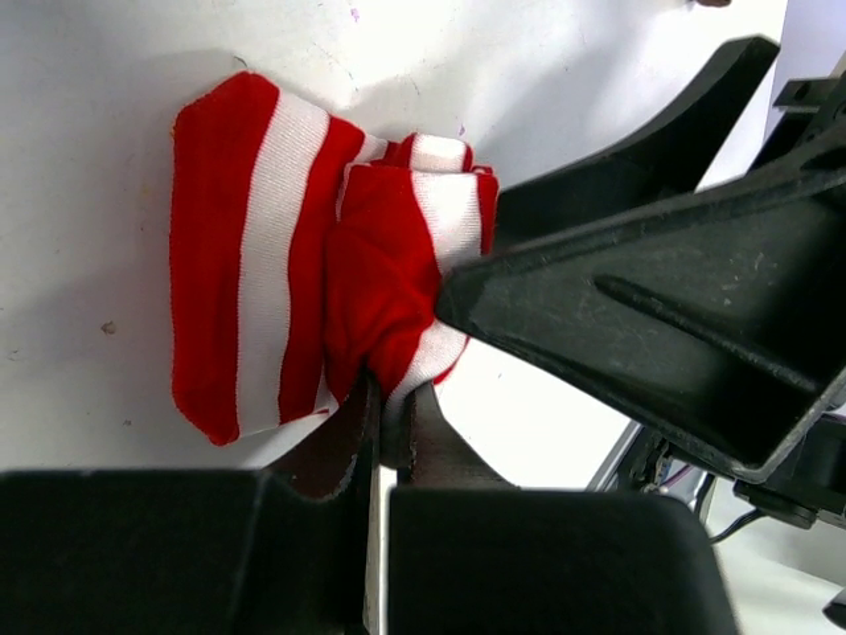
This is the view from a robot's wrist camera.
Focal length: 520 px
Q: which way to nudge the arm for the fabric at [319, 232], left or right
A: That's left.
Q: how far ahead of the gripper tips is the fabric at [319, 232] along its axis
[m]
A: 0.018 m from the fingertips.
